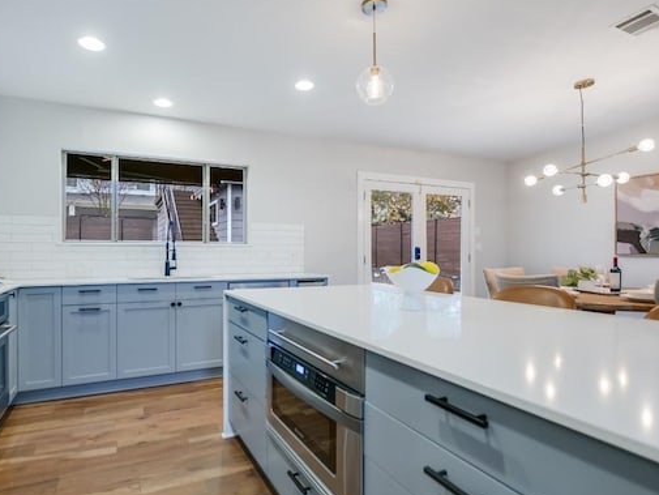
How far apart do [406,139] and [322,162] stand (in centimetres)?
107

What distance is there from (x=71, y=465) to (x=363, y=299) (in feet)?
5.95

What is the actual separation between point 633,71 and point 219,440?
4080 millimetres

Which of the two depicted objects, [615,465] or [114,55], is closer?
[615,465]

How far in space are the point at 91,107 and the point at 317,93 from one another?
83.6 inches

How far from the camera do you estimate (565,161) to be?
5477 mm

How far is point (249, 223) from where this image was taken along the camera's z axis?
4.24 metres

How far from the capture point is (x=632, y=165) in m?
4.83

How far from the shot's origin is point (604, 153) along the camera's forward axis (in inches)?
199

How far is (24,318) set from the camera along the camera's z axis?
273 centimetres

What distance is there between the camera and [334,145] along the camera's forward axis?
4841 mm

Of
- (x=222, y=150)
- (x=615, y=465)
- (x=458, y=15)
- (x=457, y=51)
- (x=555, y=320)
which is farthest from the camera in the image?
(x=222, y=150)

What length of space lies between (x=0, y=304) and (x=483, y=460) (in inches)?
113

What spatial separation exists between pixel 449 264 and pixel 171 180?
406 cm

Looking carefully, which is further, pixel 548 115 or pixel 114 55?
pixel 548 115

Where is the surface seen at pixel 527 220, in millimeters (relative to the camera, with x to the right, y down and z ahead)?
(2855, -401, 5962)

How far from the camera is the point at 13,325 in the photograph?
8.52 ft

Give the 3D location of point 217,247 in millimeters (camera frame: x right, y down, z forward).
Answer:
(-1208, -1, 4058)

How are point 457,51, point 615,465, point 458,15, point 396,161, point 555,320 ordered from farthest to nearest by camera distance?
point 396,161
point 457,51
point 458,15
point 555,320
point 615,465

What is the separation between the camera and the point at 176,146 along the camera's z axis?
3878 mm

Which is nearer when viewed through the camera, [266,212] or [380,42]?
[380,42]

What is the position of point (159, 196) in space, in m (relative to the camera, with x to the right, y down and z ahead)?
(-1.77, -0.53, 3.91)

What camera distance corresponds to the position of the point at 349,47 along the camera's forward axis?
2.67 m
